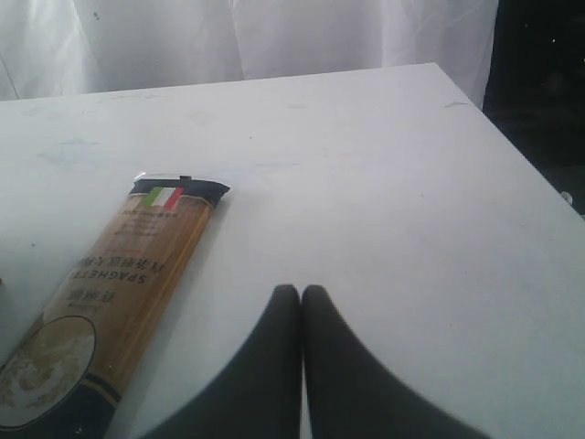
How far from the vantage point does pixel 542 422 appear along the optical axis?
0.265m

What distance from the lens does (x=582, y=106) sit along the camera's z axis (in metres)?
2.087

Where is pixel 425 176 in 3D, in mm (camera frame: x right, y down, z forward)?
(142, -25, 476)

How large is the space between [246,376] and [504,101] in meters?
2.277

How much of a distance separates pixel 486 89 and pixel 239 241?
662mm

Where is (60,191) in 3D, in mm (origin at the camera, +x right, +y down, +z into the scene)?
(-254, -9, 502)

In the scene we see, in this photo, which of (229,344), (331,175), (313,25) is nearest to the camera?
(229,344)

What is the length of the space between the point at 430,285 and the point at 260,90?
44.7 cm

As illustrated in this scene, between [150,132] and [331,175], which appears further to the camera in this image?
[150,132]

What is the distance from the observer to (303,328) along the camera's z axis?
0.303ft

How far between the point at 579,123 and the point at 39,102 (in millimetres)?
2089

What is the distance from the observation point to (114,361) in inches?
11.52

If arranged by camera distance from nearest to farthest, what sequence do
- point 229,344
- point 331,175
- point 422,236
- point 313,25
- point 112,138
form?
point 229,344, point 422,236, point 331,175, point 112,138, point 313,25

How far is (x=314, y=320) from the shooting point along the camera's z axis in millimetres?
93

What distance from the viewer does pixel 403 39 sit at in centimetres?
77.8

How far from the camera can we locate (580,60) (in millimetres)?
1976

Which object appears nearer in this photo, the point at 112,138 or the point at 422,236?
the point at 422,236

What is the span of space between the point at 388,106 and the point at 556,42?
1.740m

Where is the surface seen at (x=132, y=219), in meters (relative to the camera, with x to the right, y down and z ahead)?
(-0.141, 0.017, 0.400)

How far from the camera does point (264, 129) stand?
58.9cm

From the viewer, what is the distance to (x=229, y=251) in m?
0.402

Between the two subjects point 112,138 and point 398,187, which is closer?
point 398,187

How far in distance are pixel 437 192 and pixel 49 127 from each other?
52.8 centimetres
